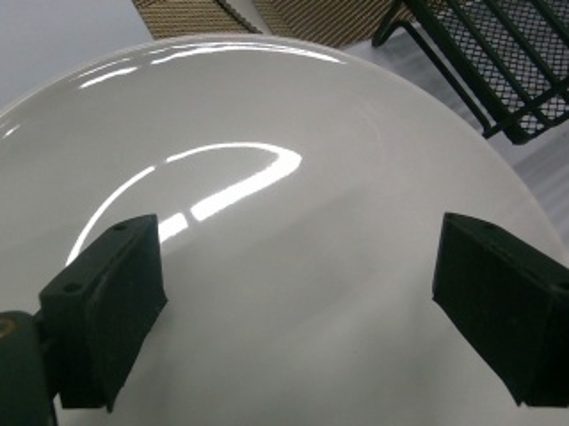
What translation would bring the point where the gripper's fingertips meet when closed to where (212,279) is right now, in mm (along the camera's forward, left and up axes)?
(12, 27, -15)

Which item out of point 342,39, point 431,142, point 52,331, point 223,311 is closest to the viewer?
point 52,331

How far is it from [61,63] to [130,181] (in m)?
0.056

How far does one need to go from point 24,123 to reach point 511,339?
0.136 m

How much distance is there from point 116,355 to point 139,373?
4.9 centimetres

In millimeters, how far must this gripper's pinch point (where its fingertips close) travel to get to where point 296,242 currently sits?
23

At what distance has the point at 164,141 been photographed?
0.130m

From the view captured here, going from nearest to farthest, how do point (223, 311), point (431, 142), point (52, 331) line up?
point (52, 331), point (223, 311), point (431, 142)

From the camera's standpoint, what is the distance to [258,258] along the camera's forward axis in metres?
0.131

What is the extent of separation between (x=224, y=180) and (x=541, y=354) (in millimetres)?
100

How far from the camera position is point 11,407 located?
0.044 metres

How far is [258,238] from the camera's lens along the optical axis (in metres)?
0.133

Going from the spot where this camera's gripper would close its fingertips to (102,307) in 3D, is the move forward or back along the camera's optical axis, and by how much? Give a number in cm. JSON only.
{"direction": "back", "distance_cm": 4.9}

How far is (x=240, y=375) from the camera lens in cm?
11.8

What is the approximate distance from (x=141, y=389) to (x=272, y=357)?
41 millimetres

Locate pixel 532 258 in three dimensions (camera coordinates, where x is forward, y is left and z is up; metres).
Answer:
(0.077, -0.048, -0.009)

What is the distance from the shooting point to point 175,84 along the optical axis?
0.422 feet

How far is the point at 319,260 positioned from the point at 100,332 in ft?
0.277

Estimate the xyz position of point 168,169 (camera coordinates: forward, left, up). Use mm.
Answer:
(131, 40, 15)

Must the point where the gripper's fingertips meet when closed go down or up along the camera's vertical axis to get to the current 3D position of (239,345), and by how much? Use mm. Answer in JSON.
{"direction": "down", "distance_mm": 35}

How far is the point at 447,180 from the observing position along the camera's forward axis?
0.144m

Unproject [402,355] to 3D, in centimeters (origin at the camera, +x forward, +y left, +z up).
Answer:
(13.2, -4.0, -4.8)

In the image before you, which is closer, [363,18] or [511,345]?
[511,345]

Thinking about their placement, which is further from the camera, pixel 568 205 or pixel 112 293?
pixel 568 205

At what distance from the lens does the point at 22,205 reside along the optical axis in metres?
0.109

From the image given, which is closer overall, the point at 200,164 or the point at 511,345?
the point at 511,345

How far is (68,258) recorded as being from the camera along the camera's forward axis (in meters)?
0.116
